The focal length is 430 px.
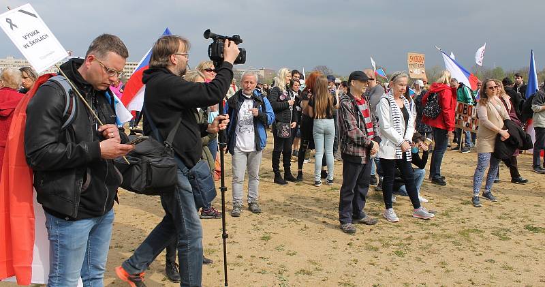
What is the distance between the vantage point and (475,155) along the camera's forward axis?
1095 centimetres

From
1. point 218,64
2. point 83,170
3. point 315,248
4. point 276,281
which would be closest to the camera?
point 83,170

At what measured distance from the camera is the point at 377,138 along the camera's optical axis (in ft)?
18.3

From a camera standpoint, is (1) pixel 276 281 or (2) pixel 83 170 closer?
(2) pixel 83 170

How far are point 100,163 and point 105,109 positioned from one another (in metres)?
0.40

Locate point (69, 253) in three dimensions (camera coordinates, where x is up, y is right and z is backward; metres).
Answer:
(-0.63, -1.16, -2.44)

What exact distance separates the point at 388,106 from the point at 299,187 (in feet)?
9.17

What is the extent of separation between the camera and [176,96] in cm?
294

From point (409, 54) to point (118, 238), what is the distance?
10.4m

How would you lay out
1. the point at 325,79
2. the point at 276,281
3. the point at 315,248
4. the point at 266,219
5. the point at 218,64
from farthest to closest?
the point at 325,79 > the point at 266,219 > the point at 315,248 > the point at 276,281 > the point at 218,64

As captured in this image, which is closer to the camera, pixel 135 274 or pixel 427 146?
pixel 135 274

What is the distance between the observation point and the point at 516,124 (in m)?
6.78

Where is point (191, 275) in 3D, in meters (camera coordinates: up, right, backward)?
(-0.99, -0.61, -3.23)

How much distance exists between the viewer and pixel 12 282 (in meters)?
3.95

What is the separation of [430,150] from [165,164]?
373 inches

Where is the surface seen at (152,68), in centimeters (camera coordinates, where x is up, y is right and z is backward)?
(55, -88, -314)

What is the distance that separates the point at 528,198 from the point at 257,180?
450 cm

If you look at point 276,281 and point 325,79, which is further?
point 325,79

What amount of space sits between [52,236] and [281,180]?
19.2 ft

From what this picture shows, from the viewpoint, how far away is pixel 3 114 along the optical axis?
14.4ft

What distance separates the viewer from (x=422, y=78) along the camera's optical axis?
13.3 metres

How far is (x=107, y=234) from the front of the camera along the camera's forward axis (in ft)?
9.15

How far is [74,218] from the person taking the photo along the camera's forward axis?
94.5 inches
